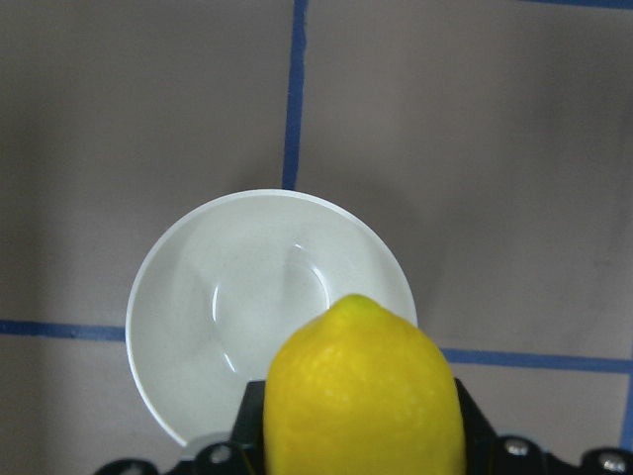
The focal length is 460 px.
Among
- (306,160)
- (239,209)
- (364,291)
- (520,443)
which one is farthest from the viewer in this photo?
(306,160)

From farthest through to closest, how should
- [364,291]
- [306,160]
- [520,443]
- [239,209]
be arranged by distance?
[306,160] → [364,291] → [239,209] → [520,443]

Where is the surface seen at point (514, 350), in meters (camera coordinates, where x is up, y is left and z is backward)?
(-0.077, -0.133, -0.312)

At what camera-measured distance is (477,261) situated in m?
0.31

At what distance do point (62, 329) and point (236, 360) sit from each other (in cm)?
12.1

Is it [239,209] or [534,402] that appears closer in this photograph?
[239,209]

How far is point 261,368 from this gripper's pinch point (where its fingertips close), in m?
0.16

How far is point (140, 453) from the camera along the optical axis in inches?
12.54

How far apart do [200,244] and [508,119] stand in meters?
0.21

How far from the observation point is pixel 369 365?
13.5cm

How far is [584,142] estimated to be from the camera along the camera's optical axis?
11.78 inches

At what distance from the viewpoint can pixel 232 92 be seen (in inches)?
11.64

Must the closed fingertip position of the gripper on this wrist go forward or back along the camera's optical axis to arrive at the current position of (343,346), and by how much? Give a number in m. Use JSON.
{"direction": "back", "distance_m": 0.020}

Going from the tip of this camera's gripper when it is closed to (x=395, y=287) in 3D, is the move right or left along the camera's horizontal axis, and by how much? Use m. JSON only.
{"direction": "right", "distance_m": 0.029}

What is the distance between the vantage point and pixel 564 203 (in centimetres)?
30.3

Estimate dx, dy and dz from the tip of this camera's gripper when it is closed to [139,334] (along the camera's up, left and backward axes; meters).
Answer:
(0.006, 0.107, -0.085)

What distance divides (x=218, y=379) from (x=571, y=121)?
0.28 meters

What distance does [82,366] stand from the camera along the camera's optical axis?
31.3cm

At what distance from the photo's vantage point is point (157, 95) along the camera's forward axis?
29.6 cm

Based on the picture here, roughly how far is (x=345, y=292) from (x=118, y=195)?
0.16 m

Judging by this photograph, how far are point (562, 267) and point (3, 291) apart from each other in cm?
37.5

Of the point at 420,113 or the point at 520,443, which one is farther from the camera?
the point at 420,113

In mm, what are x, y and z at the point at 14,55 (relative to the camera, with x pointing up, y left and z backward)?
(117, 195, -293)

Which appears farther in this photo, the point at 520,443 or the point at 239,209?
the point at 239,209

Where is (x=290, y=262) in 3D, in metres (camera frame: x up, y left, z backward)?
(-0.017, 0.019, -0.304)

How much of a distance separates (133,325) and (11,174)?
0.487 feet

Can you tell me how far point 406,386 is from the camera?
5.24 inches
